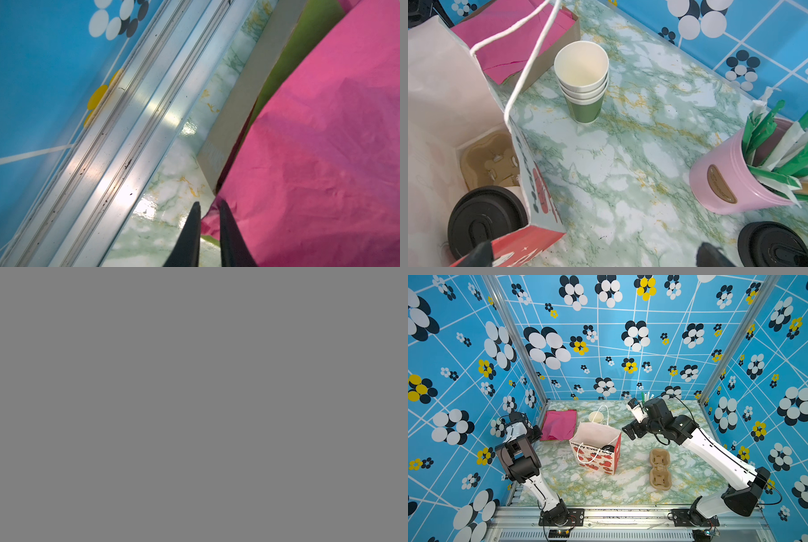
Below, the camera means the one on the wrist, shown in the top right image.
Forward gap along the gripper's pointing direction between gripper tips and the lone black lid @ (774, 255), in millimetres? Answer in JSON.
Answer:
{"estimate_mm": 152}
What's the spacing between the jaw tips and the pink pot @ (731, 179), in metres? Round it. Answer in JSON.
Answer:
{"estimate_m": 0.27}
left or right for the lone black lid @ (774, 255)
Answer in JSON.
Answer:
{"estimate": "right"}
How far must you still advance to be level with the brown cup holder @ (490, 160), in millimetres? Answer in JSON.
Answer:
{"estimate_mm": 284}
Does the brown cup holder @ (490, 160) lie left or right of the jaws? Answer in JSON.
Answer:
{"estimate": "left"}
